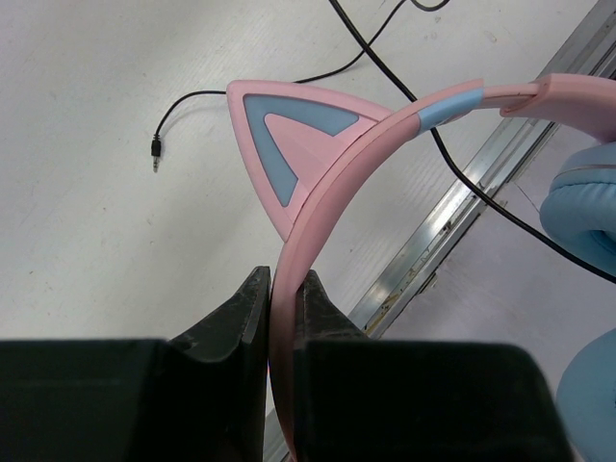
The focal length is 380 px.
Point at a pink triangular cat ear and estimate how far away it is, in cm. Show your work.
Pixel: (294, 129)
Opposite edges: (229, 85), (328, 168)
Size in pixels = √((328 - 229)² + (168 - 85)²) = 129 px
Actual size ≈ 4.1 cm
Distance = focal length · actual size / size in pixels = 380 · 4.1 / 129 = 12.1 cm
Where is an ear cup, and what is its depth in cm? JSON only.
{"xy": [578, 209], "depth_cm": 13.7}
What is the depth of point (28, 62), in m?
0.354
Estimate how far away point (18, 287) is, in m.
0.360
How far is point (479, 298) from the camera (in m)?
0.357
